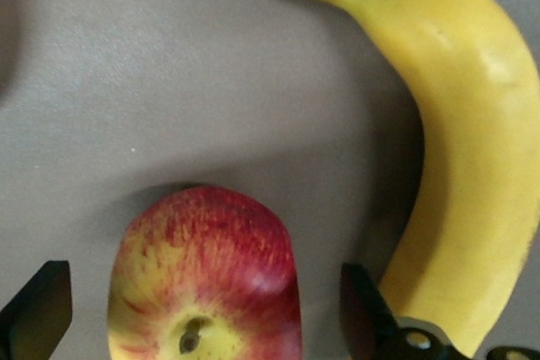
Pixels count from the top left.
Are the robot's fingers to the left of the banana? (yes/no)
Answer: yes
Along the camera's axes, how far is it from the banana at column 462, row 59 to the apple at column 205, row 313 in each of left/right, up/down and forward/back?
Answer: left by 8.2cm; down by 7.8cm; back by 0.9cm
